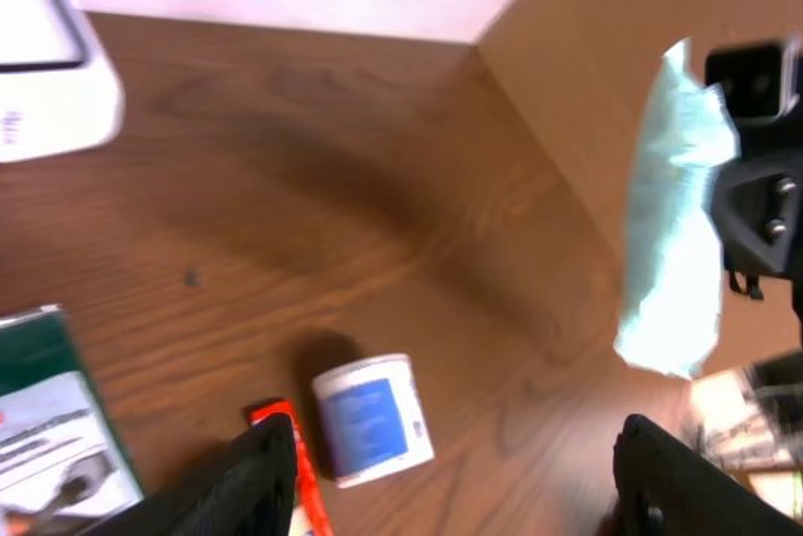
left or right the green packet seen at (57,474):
Left
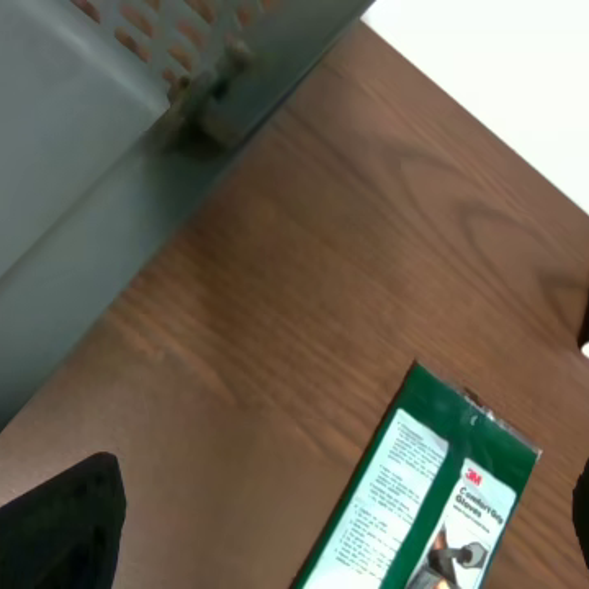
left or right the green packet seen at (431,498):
Right
